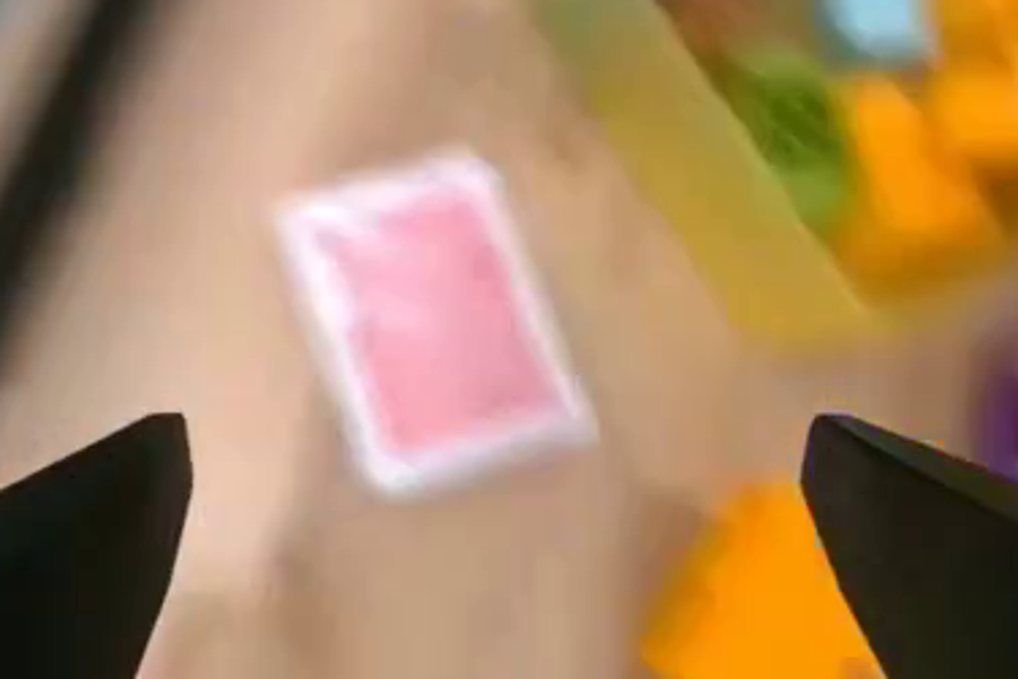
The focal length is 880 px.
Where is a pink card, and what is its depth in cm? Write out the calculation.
Pixel: (430, 319)
Endpoints: (325, 363), (538, 282)
Apparent size = √((538 − 325)² + (363 − 282)²) = 228 px
Real size ≈ 6.8 cm
Depth = focal length × real size ÷ apparent size = 880 × 6.8 ÷ 228 = 26.2 cm
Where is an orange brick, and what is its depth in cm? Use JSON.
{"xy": [766, 623], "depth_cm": 23.3}
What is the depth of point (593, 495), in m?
0.269
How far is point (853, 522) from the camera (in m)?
0.097
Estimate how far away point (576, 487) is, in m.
0.270
